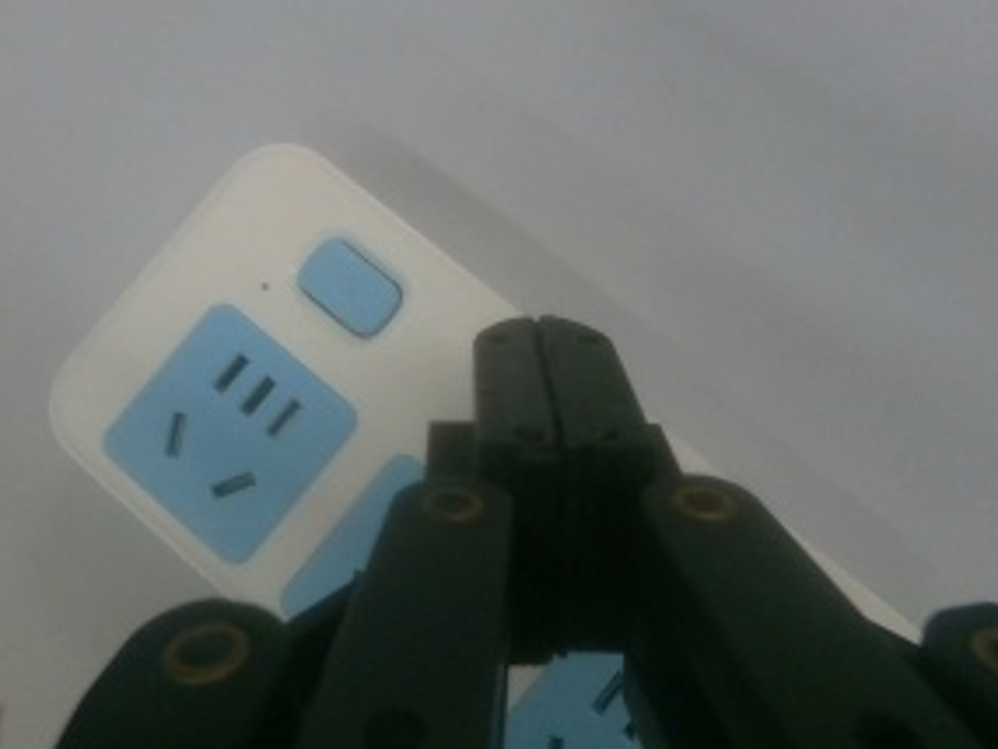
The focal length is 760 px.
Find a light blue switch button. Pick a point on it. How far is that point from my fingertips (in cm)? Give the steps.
Where the fingertips would meet: at (528, 373), depth ≈ 11.2 cm
Light blue switch button: at (348, 285), depth ≈ 13.3 cm
Ahead = object depth − fingertip depth = 13.3 − 11.2 = 2.1 cm
Right of the fingertips ≈ -3.0 cm
Down from the fingertips ≈ -1.4 cm
Distance = √(ahead² + right² + down²) = √(2.1² + (-3.0)² + (-1.4)²) = 3.9 cm
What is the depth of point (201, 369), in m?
0.134
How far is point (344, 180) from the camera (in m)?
0.136
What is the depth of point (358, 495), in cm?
13.0
